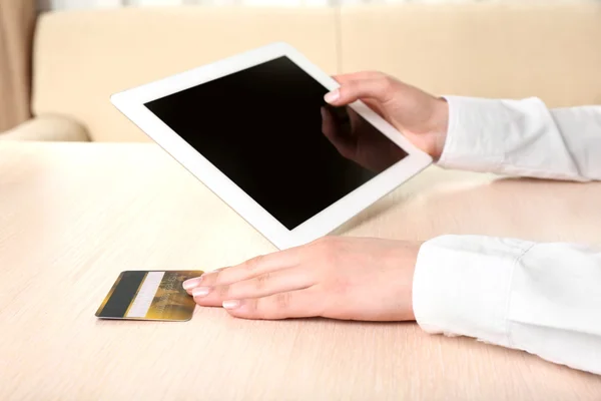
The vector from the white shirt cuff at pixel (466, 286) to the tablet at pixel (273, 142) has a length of 269mm.
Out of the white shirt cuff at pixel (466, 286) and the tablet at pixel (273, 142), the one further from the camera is the tablet.
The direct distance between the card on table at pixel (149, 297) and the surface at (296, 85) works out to 308mm.
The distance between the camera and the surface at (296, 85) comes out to 1051mm.
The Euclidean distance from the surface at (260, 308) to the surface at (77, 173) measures 370mm.
